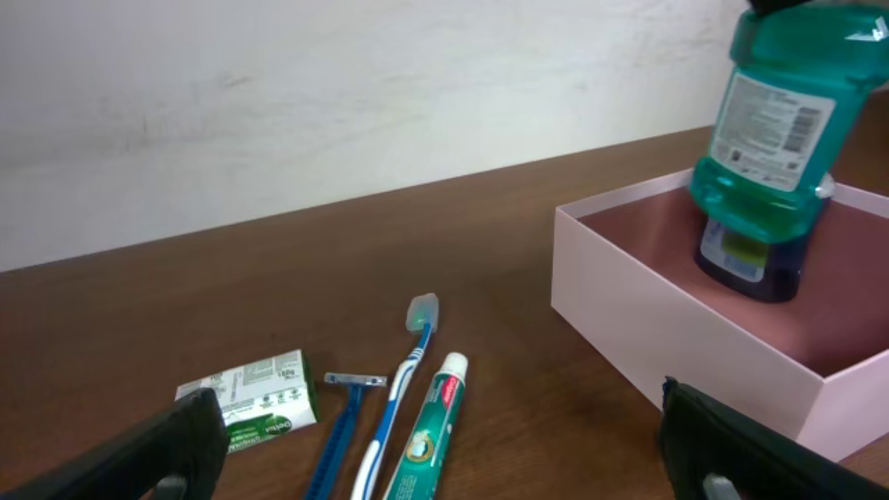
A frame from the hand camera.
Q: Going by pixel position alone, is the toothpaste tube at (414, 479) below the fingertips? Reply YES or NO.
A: YES.
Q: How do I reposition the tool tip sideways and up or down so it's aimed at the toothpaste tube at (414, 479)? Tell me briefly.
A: Shift it 16 millimetres to the left and 147 millimetres down.
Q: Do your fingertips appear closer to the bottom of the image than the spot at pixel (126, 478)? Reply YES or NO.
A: NO.
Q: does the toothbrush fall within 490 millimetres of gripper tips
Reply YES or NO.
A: YES.
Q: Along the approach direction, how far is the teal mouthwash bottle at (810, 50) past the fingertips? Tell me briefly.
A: 183 millimetres more.
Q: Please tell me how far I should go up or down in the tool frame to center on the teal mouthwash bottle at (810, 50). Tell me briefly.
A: It's 64 millimetres up in the gripper's frame.
